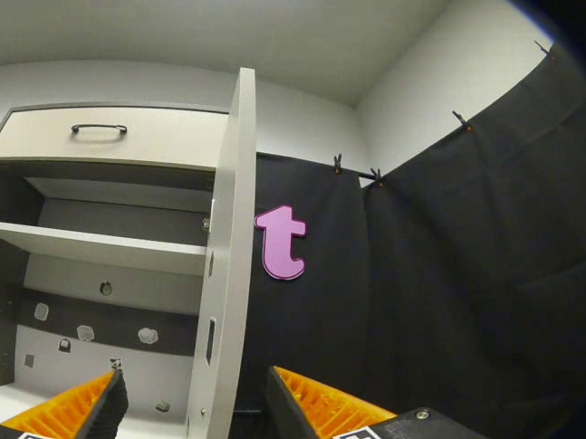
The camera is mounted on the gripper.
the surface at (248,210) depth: 0.15 m
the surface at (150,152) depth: 0.37 m
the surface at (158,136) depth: 0.39 m
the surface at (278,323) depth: 0.57 m
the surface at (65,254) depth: 0.38 m
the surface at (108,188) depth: 0.43 m
